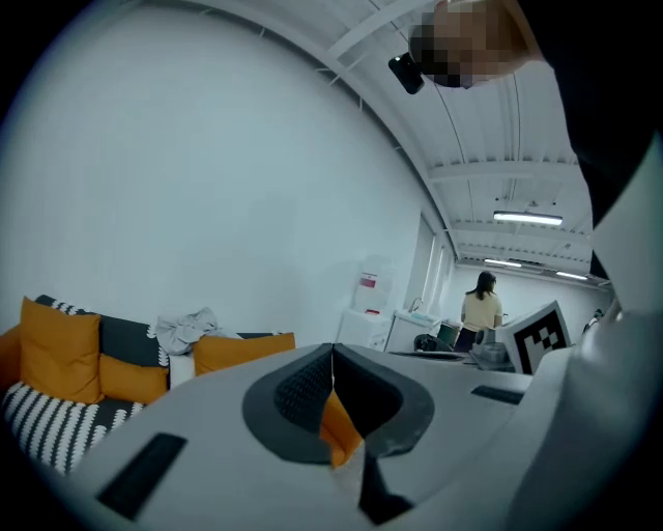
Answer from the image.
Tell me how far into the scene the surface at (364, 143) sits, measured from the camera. About 118.3 centimetres.
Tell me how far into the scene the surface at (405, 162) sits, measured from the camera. About 168.0 centimetres.
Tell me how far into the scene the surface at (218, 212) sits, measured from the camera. About 62.2 centimetres.
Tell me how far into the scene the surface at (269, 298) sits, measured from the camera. About 84.1 centimetres.
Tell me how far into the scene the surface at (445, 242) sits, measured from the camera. About 308.3 centimetres.
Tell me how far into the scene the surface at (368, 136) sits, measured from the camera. About 120.7 centimetres.
